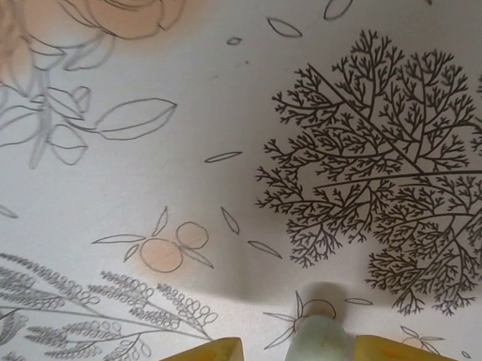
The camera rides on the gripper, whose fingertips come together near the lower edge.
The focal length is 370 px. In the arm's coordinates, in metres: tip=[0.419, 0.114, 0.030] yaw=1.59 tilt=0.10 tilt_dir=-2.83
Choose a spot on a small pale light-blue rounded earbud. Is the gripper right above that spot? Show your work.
Small pale light-blue rounded earbud: at (317, 349)
Where the gripper would land: (299, 331)
Gap right in the picture: about 0.005 m
Gap up in the picture: about -0.003 m
Picture right, in the arm's axes = (cos(yaw), sin(yaw)) = (cos(1.59), sin(1.59)) = (-0.019, 1.000)
Picture up, in the arm's axes = (-sin(yaw), cos(yaw)) = (-1.000, -0.019)
Move = gap right * picture right + gap up * picture up = 0.005 * (-0.019, 1.000) + (-0.003) * (-1.000, -0.019) = (0.003, 0.005) m
Goal = tip + move = (0.419, 0.114) + (0.003, 0.005) = (0.422, 0.119) m
Distance to move = sqrt(0.003^2 + 0.005^2) = 0.006 m
Lined up (within 0.02 m)? 0.006 < 0.02, so yes
